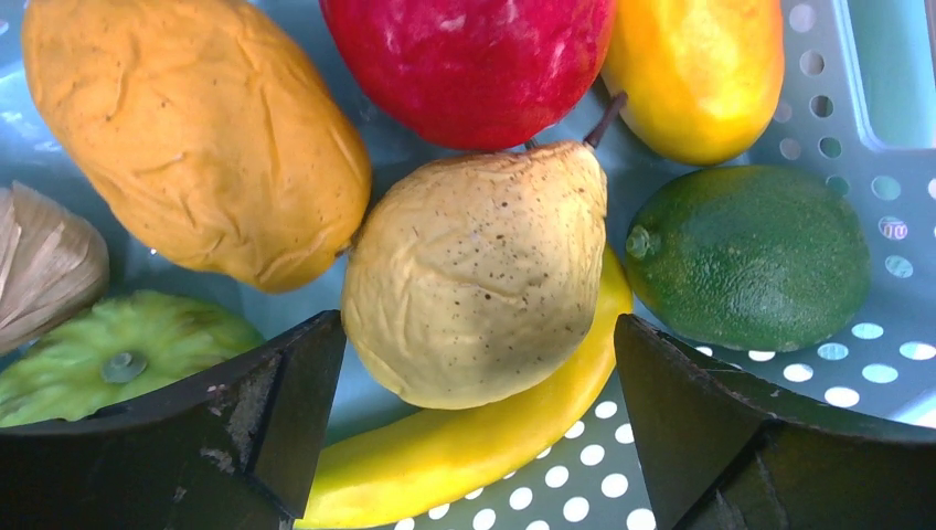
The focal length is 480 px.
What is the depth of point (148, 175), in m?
0.103
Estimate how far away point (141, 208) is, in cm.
10.8
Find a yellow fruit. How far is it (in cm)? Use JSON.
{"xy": [200, 126], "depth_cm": 10.2}
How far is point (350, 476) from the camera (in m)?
0.159
